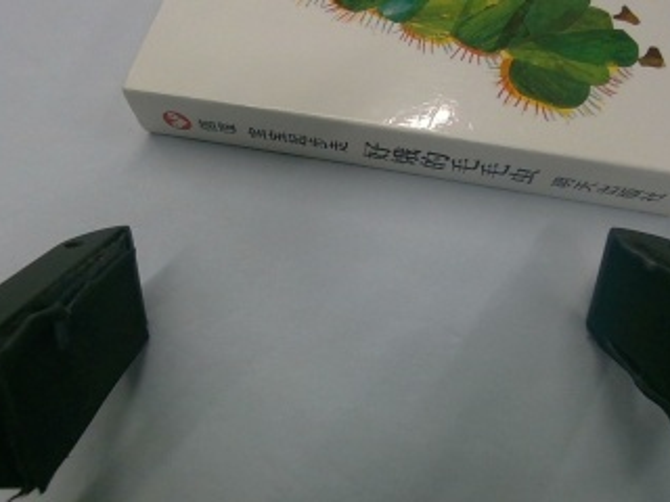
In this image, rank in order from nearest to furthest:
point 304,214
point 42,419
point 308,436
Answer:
1. point 42,419
2. point 308,436
3. point 304,214

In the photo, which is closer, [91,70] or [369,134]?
[369,134]

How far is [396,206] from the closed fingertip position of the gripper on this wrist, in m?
0.016

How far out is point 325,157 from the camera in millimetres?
121

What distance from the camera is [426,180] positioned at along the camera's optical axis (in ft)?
0.395

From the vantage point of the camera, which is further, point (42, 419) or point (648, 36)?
point (648, 36)

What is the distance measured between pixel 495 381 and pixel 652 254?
0.135 feet

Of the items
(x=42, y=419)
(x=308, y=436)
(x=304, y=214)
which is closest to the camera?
(x=42, y=419)

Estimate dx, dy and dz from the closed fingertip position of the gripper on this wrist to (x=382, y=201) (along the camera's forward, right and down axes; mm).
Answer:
(6, 2, -15)

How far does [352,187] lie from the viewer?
4.69 inches

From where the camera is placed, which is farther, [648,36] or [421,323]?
[648,36]

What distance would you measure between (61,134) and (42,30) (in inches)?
1.68

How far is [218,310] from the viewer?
0.344 feet

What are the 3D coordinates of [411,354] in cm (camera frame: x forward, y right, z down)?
(10.2, 1.7, 2.3)

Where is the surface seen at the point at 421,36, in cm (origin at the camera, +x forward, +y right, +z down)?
(12.1, 2.3, -5.8)

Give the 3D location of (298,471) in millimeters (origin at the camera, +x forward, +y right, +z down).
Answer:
(91, -7, 45)

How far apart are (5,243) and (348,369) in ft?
0.289

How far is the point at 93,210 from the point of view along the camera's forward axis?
11.4cm

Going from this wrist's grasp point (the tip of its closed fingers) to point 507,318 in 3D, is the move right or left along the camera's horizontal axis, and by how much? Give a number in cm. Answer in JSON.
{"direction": "right", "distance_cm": 3.0}

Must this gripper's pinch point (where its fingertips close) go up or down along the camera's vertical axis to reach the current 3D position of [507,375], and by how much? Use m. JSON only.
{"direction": "down", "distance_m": 0.026}

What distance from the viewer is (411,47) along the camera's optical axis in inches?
4.71

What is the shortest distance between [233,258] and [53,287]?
47 millimetres

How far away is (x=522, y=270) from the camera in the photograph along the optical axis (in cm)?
11.1

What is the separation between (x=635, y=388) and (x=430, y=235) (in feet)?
0.187

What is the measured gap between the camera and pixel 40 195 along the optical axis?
115 millimetres

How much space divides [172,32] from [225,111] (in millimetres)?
28

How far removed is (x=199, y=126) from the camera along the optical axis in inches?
4.65
